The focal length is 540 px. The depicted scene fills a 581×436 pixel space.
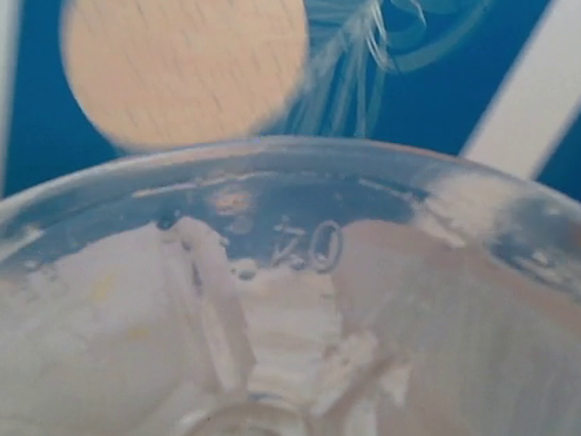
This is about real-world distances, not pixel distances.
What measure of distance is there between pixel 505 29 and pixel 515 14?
0.046ft

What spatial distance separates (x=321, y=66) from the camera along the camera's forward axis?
42.6 cm

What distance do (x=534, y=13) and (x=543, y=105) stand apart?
0.110m

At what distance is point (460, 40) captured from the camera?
467 mm

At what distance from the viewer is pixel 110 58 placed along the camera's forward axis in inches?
14.03

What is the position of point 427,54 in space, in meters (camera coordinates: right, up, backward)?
(0.115, 0.138, -0.460)

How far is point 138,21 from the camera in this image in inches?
13.74

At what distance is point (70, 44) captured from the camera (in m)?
0.341

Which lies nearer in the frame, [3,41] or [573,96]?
[3,41]

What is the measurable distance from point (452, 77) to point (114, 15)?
29.3 centimetres

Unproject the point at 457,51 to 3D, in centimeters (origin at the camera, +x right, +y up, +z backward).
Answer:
(14.5, 14.4, -47.2)

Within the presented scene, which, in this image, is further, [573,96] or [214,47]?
[573,96]

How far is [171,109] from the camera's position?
39.5 cm

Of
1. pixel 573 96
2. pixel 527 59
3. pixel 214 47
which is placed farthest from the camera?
pixel 573 96

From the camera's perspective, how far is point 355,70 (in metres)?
0.440

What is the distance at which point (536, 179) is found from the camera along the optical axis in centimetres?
63.1

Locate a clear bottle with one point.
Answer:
(282, 383)

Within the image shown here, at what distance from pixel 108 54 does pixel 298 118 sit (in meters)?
0.158
